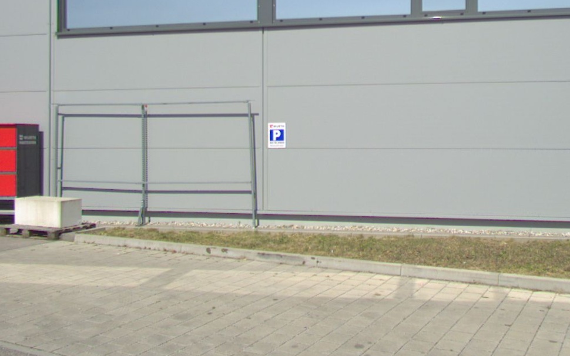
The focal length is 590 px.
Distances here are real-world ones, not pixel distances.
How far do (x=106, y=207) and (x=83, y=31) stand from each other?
3.06 meters

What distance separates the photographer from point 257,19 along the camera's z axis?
9756 millimetres

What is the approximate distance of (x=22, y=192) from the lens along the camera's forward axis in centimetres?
1049

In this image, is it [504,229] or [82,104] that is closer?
[504,229]

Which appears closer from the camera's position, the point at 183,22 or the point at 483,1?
the point at 483,1

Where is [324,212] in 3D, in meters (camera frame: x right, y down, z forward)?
(0.65, 0.54, 9.50)

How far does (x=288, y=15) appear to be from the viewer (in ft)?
32.0

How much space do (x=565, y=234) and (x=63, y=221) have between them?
7.49 meters

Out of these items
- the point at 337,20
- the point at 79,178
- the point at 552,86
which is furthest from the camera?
the point at 79,178

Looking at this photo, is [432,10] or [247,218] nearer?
[432,10]

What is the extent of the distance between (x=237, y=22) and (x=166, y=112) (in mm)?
1933

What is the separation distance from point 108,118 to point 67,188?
145cm

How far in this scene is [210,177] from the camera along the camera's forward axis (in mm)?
9993

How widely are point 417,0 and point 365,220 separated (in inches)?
139

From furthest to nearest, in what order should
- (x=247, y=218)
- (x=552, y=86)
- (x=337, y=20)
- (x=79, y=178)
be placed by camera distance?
1. (x=79, y=178)
2. (x=247, y=218)
3. (x=337, y=20)
4. (x=552, y=86)

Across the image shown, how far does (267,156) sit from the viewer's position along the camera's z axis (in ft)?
31.9

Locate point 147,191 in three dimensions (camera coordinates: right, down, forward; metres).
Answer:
(-2.32, 0.22, 10.29)

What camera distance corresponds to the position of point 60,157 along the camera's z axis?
10711 mm

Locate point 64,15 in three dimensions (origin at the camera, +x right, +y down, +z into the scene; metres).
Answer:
(-4.00, -2.89, 10.83)

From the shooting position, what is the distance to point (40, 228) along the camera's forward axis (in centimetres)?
914

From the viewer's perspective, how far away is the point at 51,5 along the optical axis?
34.8ft

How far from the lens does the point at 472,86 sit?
28.8 feet

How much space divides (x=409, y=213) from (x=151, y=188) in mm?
4394
